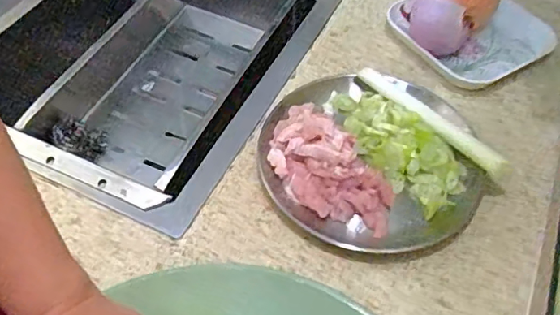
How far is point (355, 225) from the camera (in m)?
0.446
